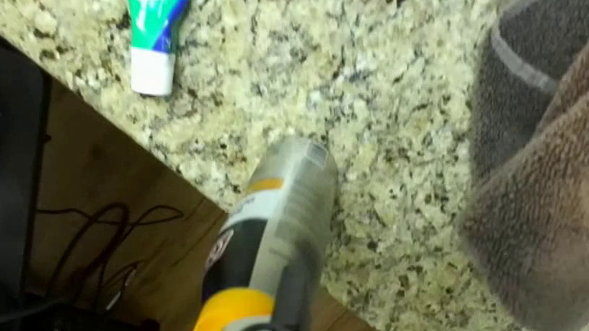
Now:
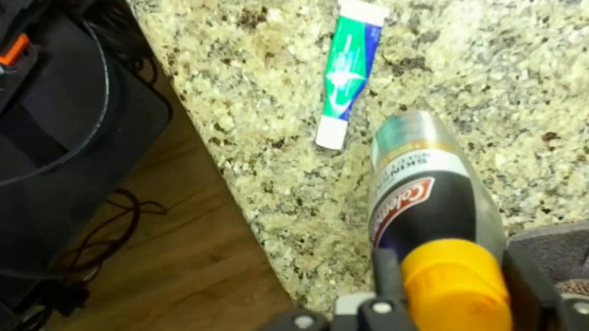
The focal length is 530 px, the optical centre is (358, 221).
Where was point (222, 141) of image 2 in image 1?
[56, 51]
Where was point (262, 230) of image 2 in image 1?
[170, 154]
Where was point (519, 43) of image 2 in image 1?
out of view
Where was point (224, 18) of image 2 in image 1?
out of view
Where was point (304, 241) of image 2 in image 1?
[228, 146]
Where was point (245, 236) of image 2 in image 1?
hidden
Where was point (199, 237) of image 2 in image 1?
hidden
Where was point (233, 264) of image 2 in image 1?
hidden
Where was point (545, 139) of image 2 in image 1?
out of view
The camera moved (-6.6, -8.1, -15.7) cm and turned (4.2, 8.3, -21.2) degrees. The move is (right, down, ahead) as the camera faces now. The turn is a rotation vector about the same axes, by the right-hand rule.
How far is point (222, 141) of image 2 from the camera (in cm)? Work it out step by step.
Same point in image 1: (56, 51)
Lens distortion: small
Corrected for the turn = (56, 51) rotated by (-4.2, -8.3, 21.2) degrees = (41, -38)
Disparity in x = 41 - 222 = -181 px
Pixels from centre = 41 - 358 = -317 px
Depth = (focal length * move right - pixels from centre * move ahead) / disparity = (530 * (-6.6) - (-317) * (-15.7)) / (-181) = (-3498 - 4976.9) / (-181) = -8474.9 / (-181) = 46.8 cm
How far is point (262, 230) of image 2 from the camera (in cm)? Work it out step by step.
Same point in image 1: (170, 154)
Lens distortion: small
Corrected for the turn = (170, 154) rotated by (-4.2, -8.3, 21.2) degrees = (115, 109)
Disparity in x = 115 - 262 = -147 px
Pixels from centre = 115 - 358 = -243 px
Depth = (focal length * move right - pixels from centre * move ahead) / disparity = (530 * (-6.6) - (-243) * (-15.7)) / (-147) = (-3498 - 3815.1) / (-147) = -7313.1 / (-147) = 49.7 cm
